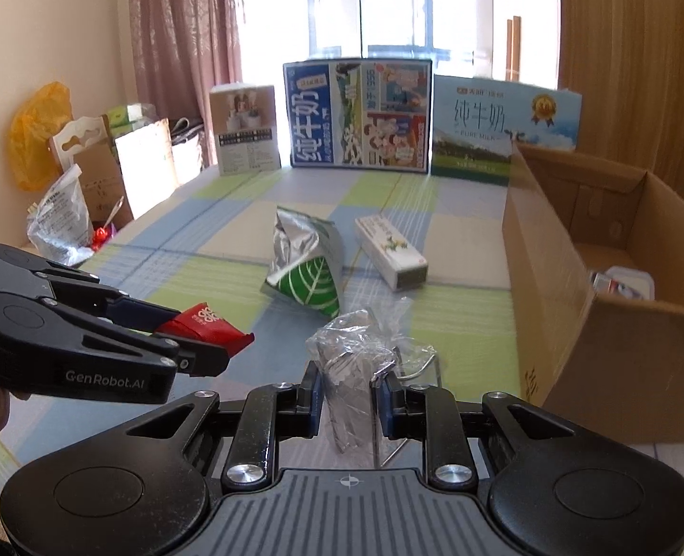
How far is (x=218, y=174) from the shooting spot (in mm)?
713

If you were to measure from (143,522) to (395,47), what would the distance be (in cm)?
228.0

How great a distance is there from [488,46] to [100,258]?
5.477ft

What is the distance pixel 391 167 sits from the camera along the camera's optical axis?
2.183 ft

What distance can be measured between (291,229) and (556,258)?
284 millimetres

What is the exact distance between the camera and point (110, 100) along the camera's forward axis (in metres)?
1.58

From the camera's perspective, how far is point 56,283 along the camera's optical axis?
0.14m

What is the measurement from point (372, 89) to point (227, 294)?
45.3 centimetres

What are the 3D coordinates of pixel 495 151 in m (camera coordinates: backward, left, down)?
(-0.575, -0.277, -0.231)

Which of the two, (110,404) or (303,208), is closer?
(110,404)

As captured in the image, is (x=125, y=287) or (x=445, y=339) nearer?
(x=445, y=339)

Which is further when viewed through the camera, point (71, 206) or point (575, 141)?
point (71, 206)

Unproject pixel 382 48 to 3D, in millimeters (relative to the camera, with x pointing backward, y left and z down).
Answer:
(-1817, -239, -1384)

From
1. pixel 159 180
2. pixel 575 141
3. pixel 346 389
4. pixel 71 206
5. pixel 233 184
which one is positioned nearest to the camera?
pixel 346 389

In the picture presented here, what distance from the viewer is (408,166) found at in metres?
0.66

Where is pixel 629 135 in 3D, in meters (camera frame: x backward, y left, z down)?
(-0.563, -0.651, -0.331)

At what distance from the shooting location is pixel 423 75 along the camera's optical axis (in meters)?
0.55

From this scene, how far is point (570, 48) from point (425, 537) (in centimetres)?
83.1

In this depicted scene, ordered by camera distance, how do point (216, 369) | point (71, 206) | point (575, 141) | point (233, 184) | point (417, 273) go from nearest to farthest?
point (216, 369)
point (417, 273)
point (575, 141)
point (233, 184)
point (71, 206)

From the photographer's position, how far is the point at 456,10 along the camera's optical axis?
1516mm

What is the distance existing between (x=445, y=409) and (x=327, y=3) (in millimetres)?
2278

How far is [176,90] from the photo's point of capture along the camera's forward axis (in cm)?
157.0

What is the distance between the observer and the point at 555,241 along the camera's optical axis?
208mm
